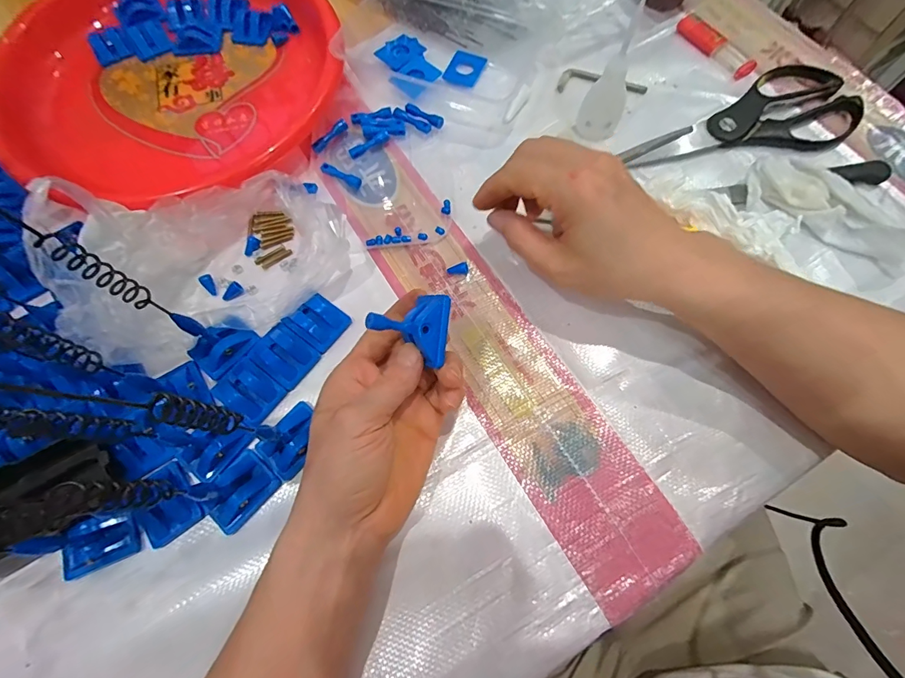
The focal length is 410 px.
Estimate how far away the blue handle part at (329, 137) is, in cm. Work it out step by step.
Opposite edges: (313, 152), (346, 121)
Physical size ≈ 3.9 cm
Size in the image = √((346 - 313)² + (152 - 121)²) = 45 px
Distance from the camera = focal length · physical size / size in the image = 410 · 3.9 / 45 = 35.5 cm
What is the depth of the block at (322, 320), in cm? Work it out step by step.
Opposite edges: (302, 304), (338, 338)
Physical size ≈ 3.7 cm
Size in the image = √((338 - 302)² + (338 - 304)²) = 50 px
Distance from the camera = focal length · physical size / size in the image = 410 · 3.7 / 50 = 30.3 cm
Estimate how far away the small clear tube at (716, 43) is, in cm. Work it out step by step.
Opposite edges: (680, 18), (750, 74)
Physical size ≈ 8.4 cm
Size in the image = √((750 - 680)² + (74 - 18)²) = 90 px
Distance from the camera = focal length · physical size / size in the image = 410 · 8.4 / 90 = 38.3 cm
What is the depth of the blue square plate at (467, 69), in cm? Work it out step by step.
Opposite edges: (473, 54), (455, 86)
Physical size ≈ 3.5 cm
Size in the image = √((473 - 455)² + (86 - 54)²) = 37 px
Distance from the camera = focal length · physical size / size in the image = 410 · 3.5 / 37 = 38.8 cm
